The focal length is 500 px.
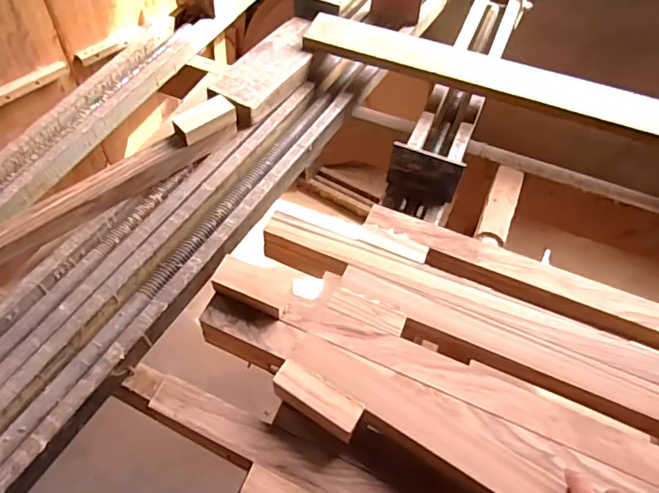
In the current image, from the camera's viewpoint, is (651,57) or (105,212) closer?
(105,212)

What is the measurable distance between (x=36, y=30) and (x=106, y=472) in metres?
1.163

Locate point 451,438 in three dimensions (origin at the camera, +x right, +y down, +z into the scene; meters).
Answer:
(0.126, 0.200, 0.549)

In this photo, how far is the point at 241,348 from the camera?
2.212ft

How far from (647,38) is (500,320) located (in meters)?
1.415

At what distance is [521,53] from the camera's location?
1.645m

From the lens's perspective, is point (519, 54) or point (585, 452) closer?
point (585, 452)

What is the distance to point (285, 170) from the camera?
87.1 cm

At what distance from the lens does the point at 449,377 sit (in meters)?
0.631

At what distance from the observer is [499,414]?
61.3cm

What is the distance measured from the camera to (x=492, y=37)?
1.165 meters

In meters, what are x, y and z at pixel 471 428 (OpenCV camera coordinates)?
(0.161, 0.206, 0.600)

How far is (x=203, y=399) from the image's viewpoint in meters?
0.604

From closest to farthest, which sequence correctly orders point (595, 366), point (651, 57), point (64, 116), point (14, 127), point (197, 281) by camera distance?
1. point (595, 366)
2. point (197, 281)
3. point (64, 116)
4. point (14, 127)
5. point (651, 57)

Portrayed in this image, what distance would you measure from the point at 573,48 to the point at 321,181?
0.998 meters

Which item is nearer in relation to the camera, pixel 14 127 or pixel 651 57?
pixel 14 127

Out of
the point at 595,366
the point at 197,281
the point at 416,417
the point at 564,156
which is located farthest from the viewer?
the point at 564,156

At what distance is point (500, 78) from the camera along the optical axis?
3.163ft

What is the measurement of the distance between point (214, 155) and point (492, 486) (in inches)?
25.95

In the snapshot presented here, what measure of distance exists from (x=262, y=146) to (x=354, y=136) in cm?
112.1

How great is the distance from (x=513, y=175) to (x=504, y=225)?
0.436 ft

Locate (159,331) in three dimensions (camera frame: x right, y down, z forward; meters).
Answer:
(-0.247, 0.122, 0.720)

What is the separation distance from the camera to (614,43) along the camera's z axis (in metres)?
1.612
